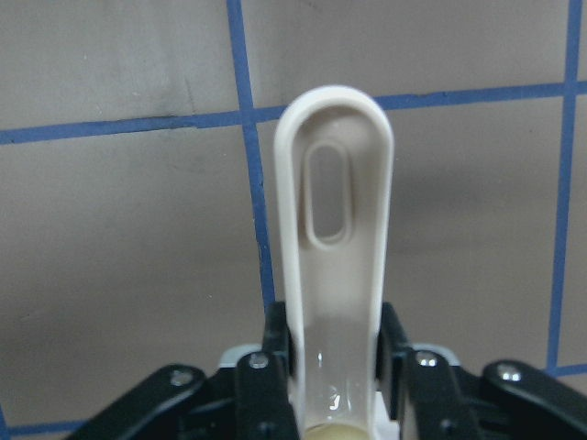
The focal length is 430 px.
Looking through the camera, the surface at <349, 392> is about 15.9 centimetres away.
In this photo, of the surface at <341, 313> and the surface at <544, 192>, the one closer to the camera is the surface at <341, 313>.
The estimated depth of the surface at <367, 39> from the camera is 30.2 centimetres.
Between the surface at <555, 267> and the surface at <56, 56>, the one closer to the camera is the surface at <56, 56>.
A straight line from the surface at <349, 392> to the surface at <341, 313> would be 3.4 centimetres long.
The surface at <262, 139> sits 31.5 centimetres from the camera.
